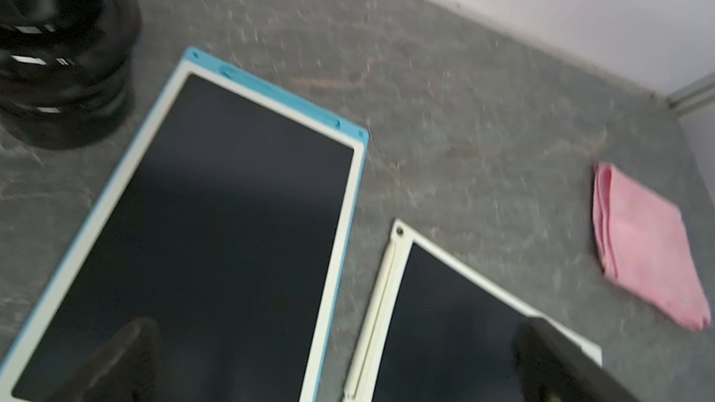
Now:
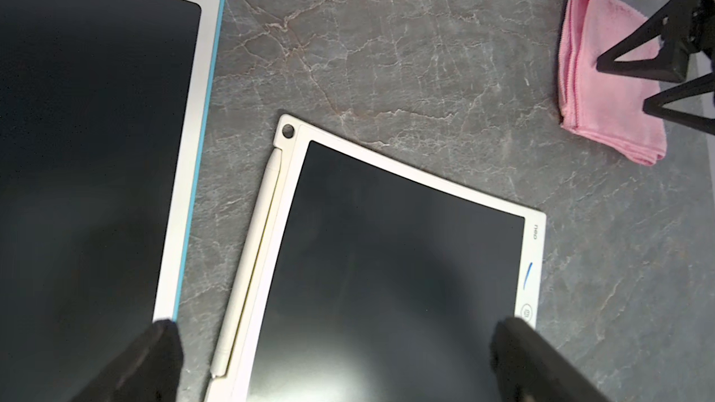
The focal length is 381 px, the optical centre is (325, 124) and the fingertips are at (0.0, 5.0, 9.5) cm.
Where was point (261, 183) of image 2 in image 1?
[381, 263]
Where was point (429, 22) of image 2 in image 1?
[490, 179]
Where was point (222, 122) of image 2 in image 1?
[360, 218]
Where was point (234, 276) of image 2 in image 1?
[362, 324]
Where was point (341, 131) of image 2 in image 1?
[432, 239]
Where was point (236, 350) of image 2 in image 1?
[361, 381]
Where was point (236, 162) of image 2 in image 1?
[367, 245]
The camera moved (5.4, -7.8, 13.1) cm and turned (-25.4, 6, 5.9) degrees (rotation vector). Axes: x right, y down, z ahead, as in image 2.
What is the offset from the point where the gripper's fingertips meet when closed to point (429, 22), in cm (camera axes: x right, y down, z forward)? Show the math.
Same point in image 1: (490, 179)
Lens distortion: small, but non-square pixels can throw off triangulation
Depth ≈ 29.8 cm
Right of the camera ≈ 8.1 cm
Down from the camera ≈ -7.4 cm
From the fingertips = (right, down, depth) - fingertips = (8.1, -7.4, 29.8) - (0.0, 5.0, 9.5) = (8.1, -12.4, 20.3) cm
If I closed now, would that point be between the fingertips? no
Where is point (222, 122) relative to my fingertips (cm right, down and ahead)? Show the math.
Same point in image 1: (360, 218)
Lens distortion: small
Without the rotation = (360, 218) rotated by (25.4, -6, -5.9) degrees = (320, 44)
Parallax in x = 320 - 222 = 98 px
Pixels from centre = 320 - 325 = -5 px
Depth = (focal length · move right - pixels from centre · move ahead) / parallax = (381 · 5.4 - (-5) · 13.1) / 98 = (2057.4 - (-65.5)) / 98 = 2122.9 / 98 = 21.7 cm
Right of the camera = (x - centre x) · depth / focal length = (222 - 325) · 21.7 / 381 = -5.9 cm
Down from the camera = (y - centre y) · depth / focal length = (122 - 124) · 21.7 / 381 = -0.1 cm
From the fingertips = (right, down, depth) - fingertips = (-5.9, -0.1, 21.7) - (0.0, 5.0, 9.5) = (-5.9, -5.1, 12.2) cm
If I closed now, would that point be between the fingertips? no
